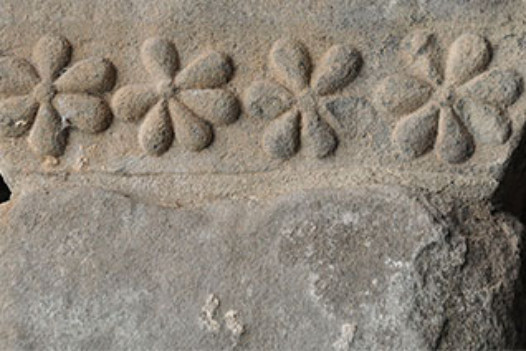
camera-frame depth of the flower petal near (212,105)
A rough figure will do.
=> About 117 cm.
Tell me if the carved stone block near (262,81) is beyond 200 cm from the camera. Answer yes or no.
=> No.
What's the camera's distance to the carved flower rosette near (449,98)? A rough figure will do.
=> About 115 cm.
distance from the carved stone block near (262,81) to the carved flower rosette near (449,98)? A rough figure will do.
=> About 15 cm.
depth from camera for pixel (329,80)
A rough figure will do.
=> About 116 cm.
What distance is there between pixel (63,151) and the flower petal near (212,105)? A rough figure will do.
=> About 13 cm.
